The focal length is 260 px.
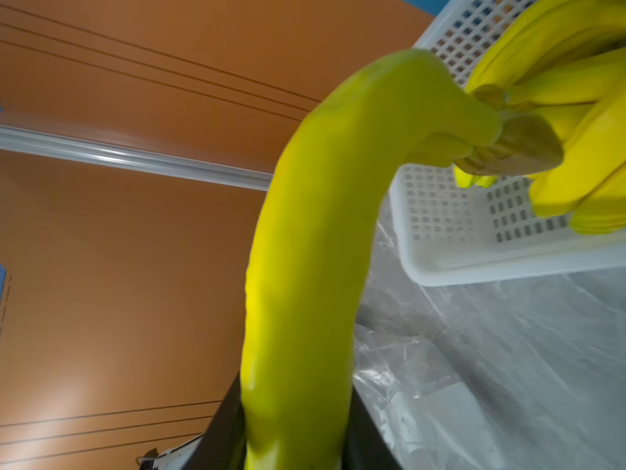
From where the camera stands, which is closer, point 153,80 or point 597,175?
point 597,175

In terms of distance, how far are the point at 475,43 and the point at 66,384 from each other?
1.00 m

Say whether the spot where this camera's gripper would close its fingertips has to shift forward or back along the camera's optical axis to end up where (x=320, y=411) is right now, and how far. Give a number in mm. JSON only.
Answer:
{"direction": "back", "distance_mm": 31}

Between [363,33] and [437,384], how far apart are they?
45.5cm

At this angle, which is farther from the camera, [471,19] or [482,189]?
[482,189]

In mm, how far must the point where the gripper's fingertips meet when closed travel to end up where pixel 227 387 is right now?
799

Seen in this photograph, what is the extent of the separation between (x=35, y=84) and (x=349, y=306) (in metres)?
0.68

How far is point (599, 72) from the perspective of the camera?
19.8 centimetres

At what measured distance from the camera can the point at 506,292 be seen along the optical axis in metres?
0.31

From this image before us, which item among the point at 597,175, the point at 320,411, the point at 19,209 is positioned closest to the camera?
the point at 320,411

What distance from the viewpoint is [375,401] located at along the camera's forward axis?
490 millimetres

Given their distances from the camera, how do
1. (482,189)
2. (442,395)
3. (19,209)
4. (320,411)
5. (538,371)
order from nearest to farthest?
1. (320,411)
2. (538,371)
3. (482,189)
4. (442,395)
5. (19,209)

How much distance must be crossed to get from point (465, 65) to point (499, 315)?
10.91 inches

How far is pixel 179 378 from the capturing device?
711mm

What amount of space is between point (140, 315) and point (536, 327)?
2.656 ft

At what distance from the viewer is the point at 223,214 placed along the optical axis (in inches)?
31.73

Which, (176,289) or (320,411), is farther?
(176,289)

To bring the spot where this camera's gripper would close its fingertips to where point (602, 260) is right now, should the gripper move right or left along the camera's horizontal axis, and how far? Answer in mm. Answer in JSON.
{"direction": "right", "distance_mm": 175}

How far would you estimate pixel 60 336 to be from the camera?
0.61 m

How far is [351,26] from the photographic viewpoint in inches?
13.43

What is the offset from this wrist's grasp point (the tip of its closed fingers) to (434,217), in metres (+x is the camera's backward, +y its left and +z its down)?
(-0.231, -0.151, -0.069)

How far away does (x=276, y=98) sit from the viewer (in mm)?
479

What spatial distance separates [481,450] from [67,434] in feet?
2.81

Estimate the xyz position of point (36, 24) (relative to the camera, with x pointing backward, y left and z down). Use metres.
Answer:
(-0.323, 0.377, -0.268)

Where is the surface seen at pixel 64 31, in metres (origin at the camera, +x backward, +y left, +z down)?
(-0.334, 0.347, -0.264)

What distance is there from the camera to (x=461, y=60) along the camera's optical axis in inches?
12.81

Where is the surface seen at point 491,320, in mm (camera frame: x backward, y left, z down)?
(-325, -206, 92)
